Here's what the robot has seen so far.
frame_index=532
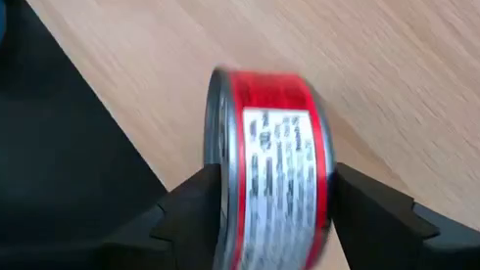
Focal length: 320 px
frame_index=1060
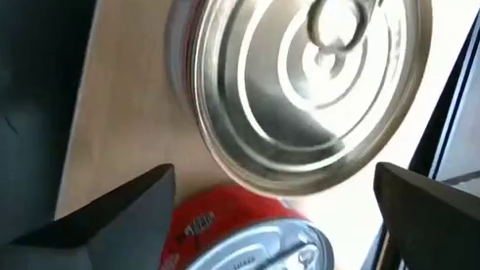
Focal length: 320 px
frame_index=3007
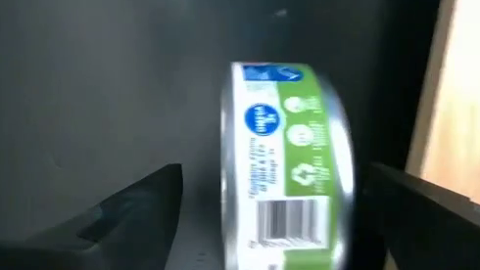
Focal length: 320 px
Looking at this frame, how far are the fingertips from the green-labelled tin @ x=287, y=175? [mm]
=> 24 millimeters
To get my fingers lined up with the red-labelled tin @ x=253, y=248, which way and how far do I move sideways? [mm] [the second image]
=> left by 9 millimeters
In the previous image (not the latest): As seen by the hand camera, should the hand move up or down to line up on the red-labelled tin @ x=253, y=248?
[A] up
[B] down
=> B
